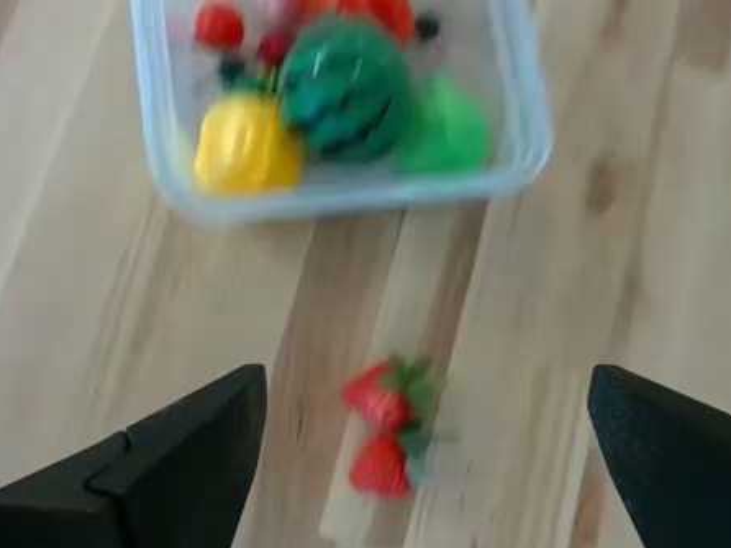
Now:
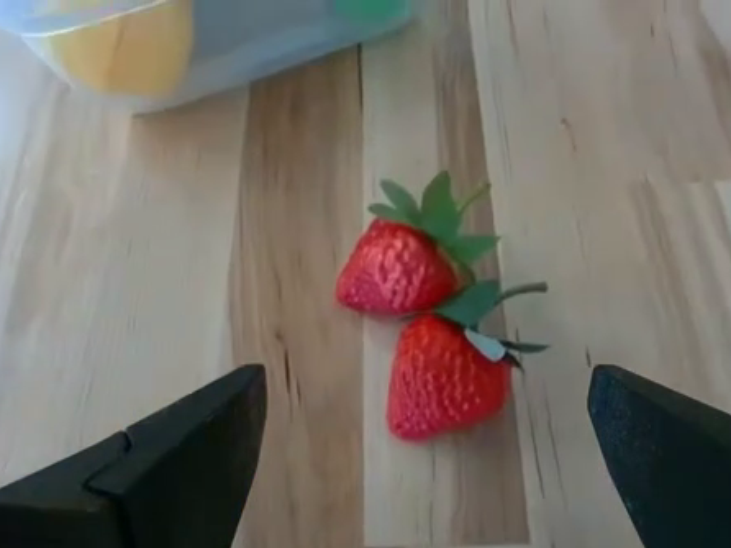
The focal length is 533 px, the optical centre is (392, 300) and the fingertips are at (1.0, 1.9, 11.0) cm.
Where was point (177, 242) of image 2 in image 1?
[249, 317]
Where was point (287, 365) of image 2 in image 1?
[300, 425]
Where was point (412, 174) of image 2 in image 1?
[412, 313]
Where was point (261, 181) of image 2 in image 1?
[313, 286]
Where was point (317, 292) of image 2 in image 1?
[329, 384]
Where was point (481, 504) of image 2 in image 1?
[383, 527]
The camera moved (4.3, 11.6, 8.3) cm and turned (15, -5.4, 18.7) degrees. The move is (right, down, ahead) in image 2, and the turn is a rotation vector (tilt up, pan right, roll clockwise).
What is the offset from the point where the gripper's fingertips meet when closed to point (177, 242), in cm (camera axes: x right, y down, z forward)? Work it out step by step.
Match in image 1: (249, 317)
Lens distortion: small
With the camera's turn undone = (249, 317) rotated by (-15, 5.4, -18.7) degrees = (331, 496)
Shift in y = 496 - 242 = 254 px
Pixels from centre = 496 - 300 = 196 px
Depth = (focal length * move down - pixels from centre * move ahead) / shift = (533 * 11.6 - 196 * 8.3) / 254 = (6182.8 - 1626.8) / 254 = 4556 / 254 = 17.9 cm
Right of the camera = (x - centre x) * depth / focal length = (177 - 392) * 17.9 / 533 = -7.2 cm
Down from the camera = (y - centre y) * depth / focal length = (242 - 300) * 17.9 / 533 = -1.9 cm
Offset = (right, down, depth) - fingertips = (-7.2, -1.9, 17.9) - (1.0, 1.9, 11.0) = (-8.2, -3.8, 6.9) cm
Between the fingers? no
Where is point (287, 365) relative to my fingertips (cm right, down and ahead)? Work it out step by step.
Match in image 1: (300, 425)
Lens distortion: small
With the camera's turn undone = (300, 425) rotated by (-15, 5.4, -18.7) degrees = (417, 599)
Shift in y = 599 - 365 = 234 px
Pixels from centre = 599 - 300 = 299 px
Depth = (focal length * move down - pixels from centre * move ahead) / shift = (533 * 11.6 - 299 * 8.3) / 234 = (6182.8 - 2481.7) / 234 = 3701.1 / 234 = 15.8 cm
Right of the camera = (x - centre x) * depth / focal length = (287 - 392) * 15.8 / 533 = -3.1 cm
Down from the camera = (y - centre y) * depth / focal length = (365 - 300) * 15.8 / 533 = 1.9 cm
Offset = (right, down, depth) - fingertips = (-3.1, 1.9, 15.8) - (1.0, 1.9, 11.0) = (-4.1, 0.0, 4.8) cm
Between the fingers? no
